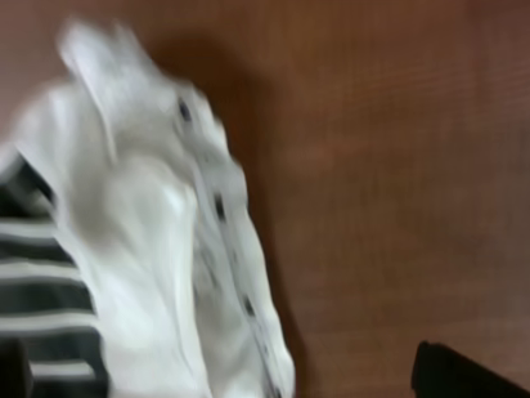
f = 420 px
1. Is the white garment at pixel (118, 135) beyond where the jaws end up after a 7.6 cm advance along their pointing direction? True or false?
true
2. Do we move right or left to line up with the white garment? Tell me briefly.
Left, that's it.
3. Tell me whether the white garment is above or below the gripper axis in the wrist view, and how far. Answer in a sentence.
The white garment is 2.2 cm up.
